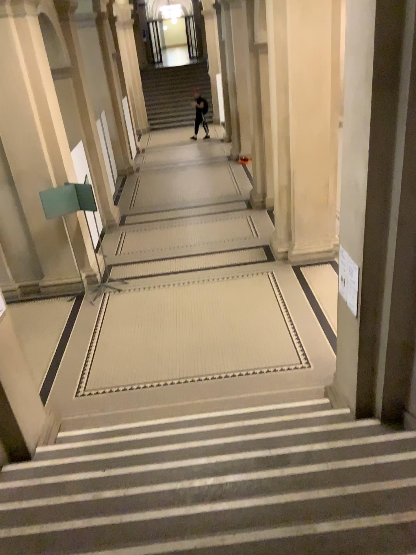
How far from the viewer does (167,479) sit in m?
3.31

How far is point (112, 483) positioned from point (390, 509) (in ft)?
6.24

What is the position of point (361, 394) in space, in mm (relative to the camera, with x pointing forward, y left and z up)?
(3914, -1315, -1045)

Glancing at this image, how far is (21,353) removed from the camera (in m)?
4.19

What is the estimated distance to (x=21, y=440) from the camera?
398 centimetres

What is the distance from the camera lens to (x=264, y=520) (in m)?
2.63

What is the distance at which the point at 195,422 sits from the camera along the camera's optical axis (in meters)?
4.48

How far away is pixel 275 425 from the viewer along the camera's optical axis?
417 cm

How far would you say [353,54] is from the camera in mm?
2939

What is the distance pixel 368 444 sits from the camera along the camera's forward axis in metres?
3.50

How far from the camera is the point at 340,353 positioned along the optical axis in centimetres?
406

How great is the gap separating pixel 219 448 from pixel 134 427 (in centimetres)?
113

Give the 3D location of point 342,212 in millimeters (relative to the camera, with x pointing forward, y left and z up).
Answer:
(3590, -1054, 459)

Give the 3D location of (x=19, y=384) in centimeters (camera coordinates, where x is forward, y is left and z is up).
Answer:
(395, 161, -96)

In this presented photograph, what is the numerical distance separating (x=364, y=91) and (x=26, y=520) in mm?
3501

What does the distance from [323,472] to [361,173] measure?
2.08m
